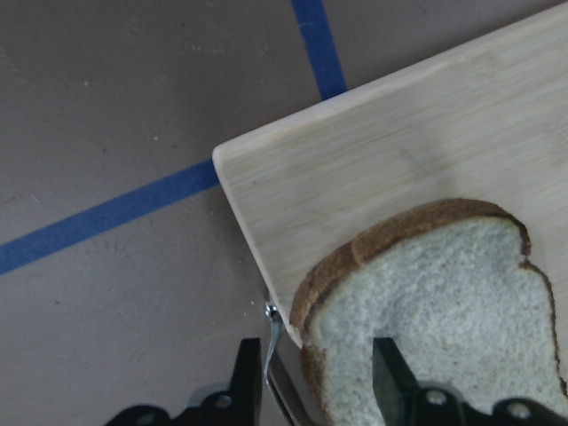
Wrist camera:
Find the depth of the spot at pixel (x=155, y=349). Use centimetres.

~16.9 cm

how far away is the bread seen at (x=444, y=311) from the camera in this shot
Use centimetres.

~15.6 cm

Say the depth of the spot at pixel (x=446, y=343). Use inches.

~6.4 in

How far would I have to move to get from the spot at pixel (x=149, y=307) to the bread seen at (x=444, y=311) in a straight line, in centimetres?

~11.3 cm

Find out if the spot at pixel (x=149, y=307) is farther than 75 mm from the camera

Yes

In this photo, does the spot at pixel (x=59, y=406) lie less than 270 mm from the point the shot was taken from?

Yes

